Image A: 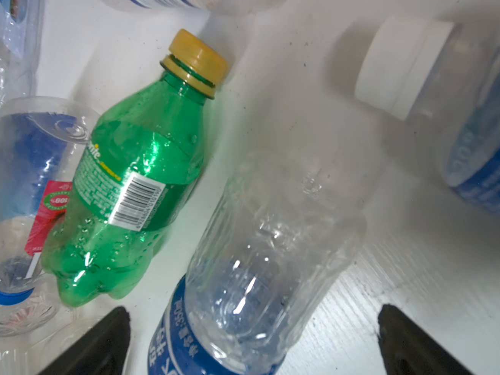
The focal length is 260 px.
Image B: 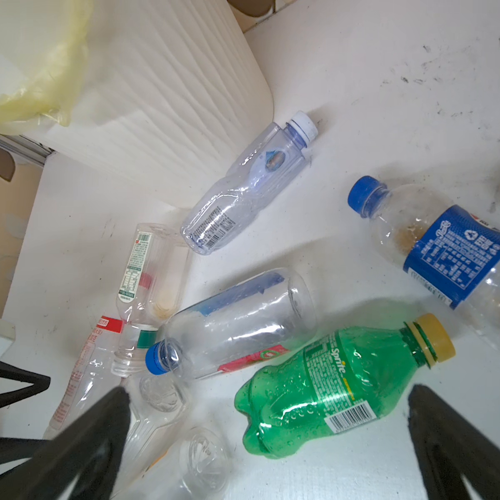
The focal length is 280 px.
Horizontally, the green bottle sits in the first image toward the left.
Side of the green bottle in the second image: right.
